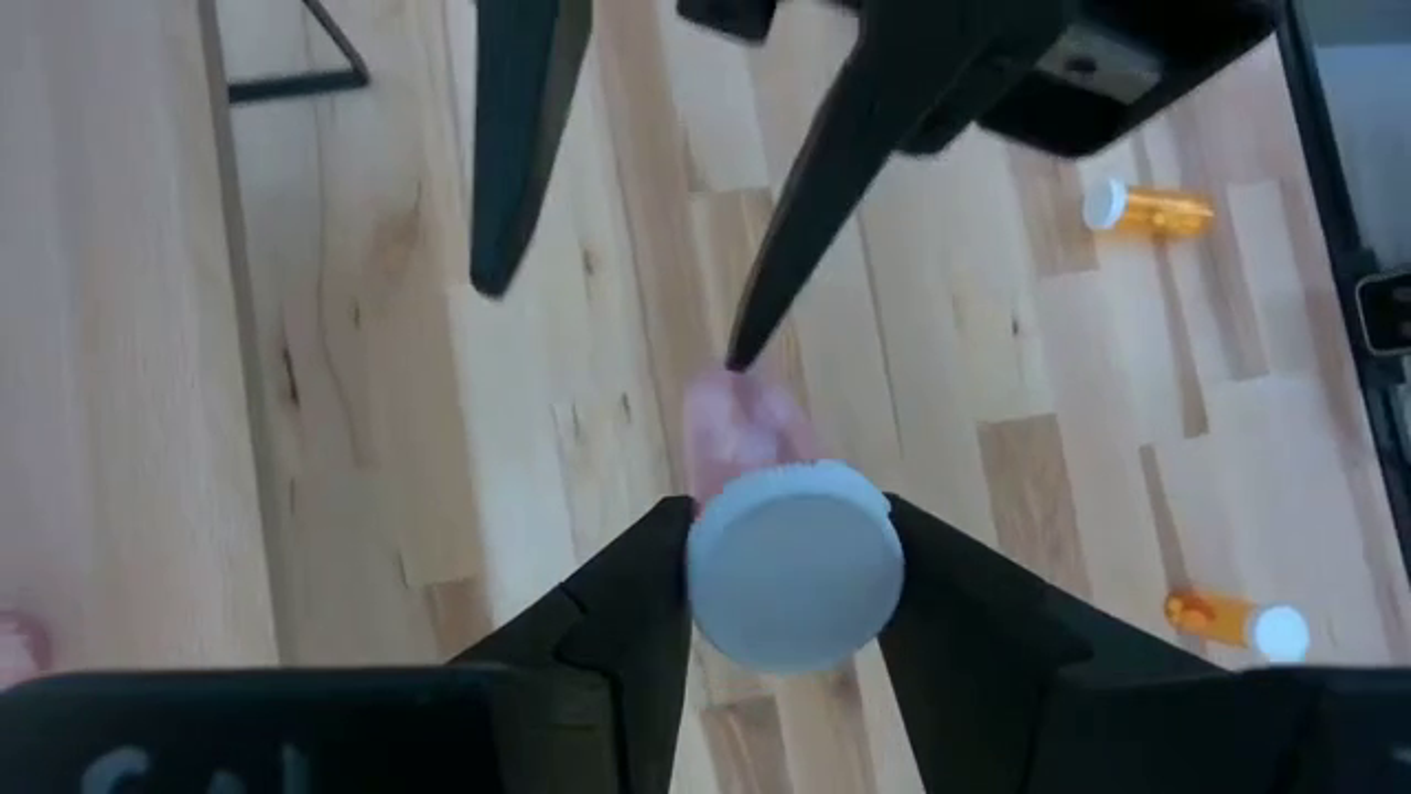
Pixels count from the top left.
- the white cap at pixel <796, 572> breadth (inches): 1.0
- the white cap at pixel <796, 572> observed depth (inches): 3.4
